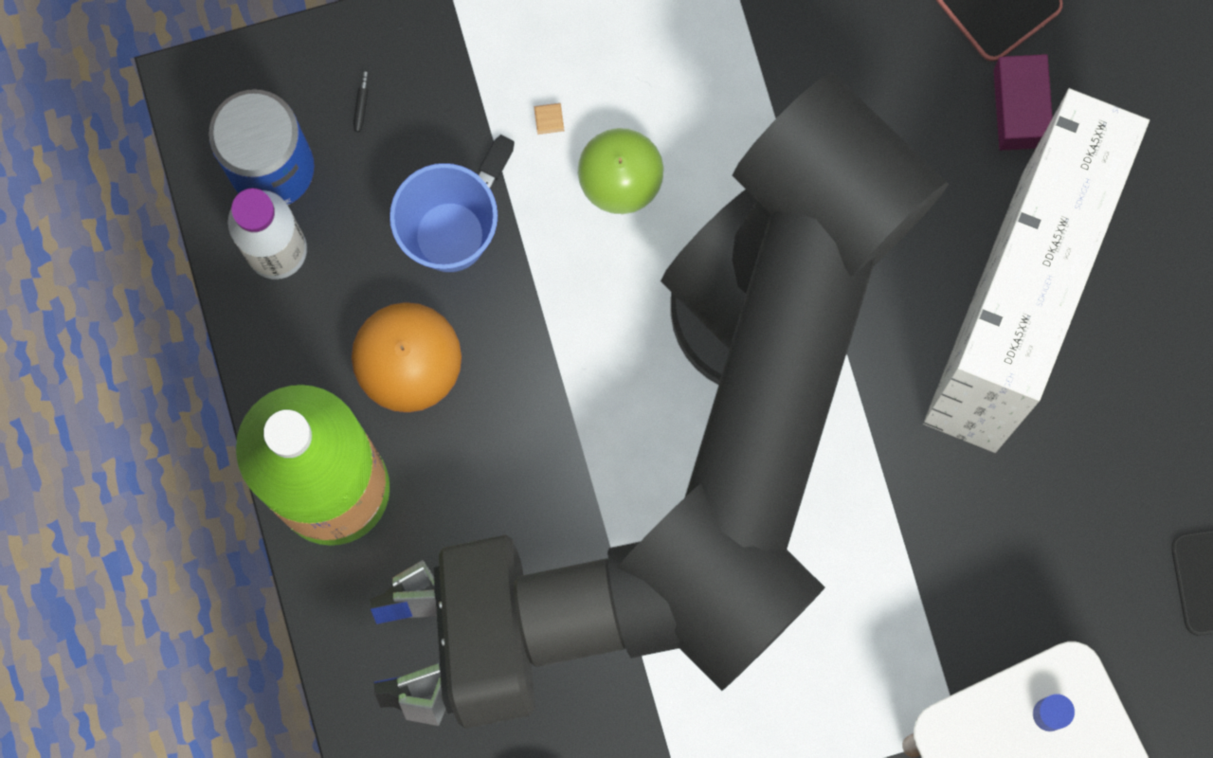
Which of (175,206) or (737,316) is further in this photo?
(175,206)

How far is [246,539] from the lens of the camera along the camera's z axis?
3045 millimetres

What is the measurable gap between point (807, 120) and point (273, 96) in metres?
0.426

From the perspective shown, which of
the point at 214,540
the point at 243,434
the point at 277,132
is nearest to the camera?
the point at 243,434

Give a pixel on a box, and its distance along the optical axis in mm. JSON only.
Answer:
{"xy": [1036, 272], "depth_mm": 2152}

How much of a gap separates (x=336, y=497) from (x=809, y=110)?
0.420 meters

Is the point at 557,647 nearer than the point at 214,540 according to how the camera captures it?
Yes

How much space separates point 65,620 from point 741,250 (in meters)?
1.039

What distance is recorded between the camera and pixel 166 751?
3014mm

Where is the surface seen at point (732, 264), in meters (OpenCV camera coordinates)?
(0.091, -0.083, 2.280)

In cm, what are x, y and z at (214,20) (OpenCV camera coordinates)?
(-38.8, -35.5, 312.4)

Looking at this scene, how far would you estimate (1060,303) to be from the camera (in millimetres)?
2148

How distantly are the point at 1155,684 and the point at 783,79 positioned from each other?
54.6cm

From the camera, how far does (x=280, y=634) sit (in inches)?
119.31

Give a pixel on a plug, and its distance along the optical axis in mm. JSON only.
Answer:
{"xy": [496, 159], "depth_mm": 2437}

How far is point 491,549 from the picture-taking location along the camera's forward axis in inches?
88.17

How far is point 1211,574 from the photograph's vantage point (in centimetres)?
238.4

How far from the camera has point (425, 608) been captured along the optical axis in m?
2.244

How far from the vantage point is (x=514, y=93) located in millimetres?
2455
